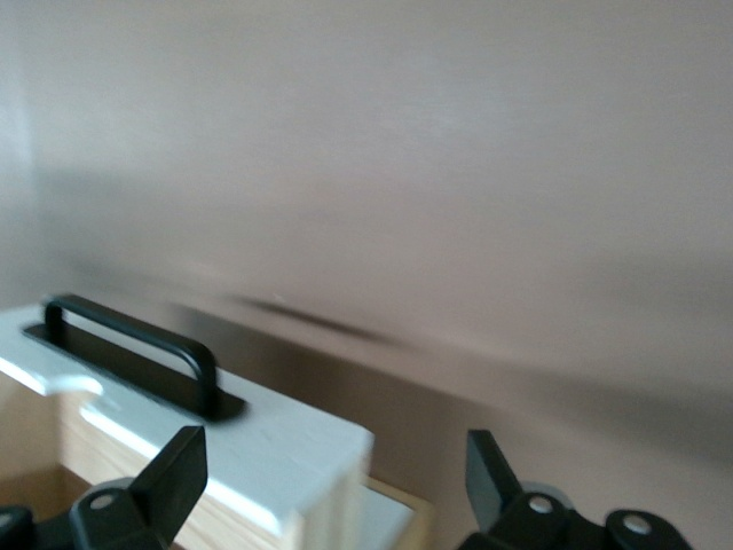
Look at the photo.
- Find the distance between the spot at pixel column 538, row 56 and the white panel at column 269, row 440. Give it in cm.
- 26.8 centimetres or so.
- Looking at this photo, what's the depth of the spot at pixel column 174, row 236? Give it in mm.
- The camera is 451 millimetres from the spot at pixel column 174, row 236.
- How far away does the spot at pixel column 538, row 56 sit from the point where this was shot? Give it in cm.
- 26.5 centimetres, roughly.
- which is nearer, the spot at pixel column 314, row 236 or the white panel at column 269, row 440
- The nearer one is the white panel at column 269, row 440.
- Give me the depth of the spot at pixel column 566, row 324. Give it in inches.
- 11.3 inches or so.
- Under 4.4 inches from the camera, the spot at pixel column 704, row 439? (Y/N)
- N
